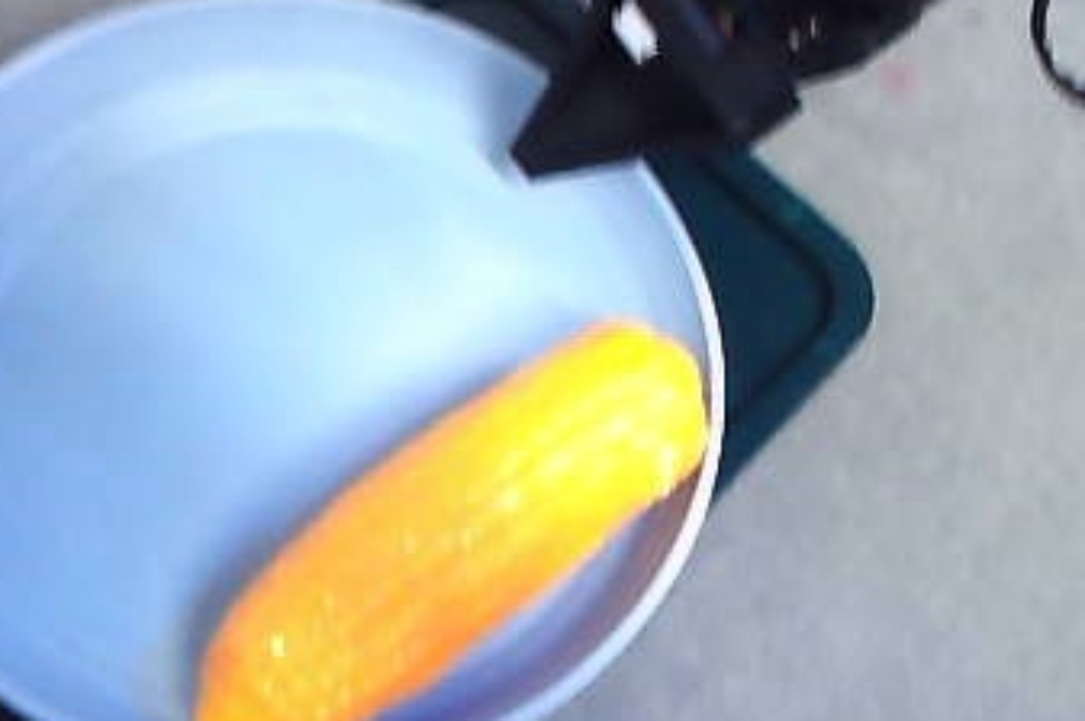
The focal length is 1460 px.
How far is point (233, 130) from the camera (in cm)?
38.1
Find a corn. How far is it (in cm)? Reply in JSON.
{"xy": [465, 529], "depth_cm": 32.0}
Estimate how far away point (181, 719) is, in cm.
32.0
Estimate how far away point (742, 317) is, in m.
0.406
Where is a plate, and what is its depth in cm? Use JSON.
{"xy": [143, 294], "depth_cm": 36.9}
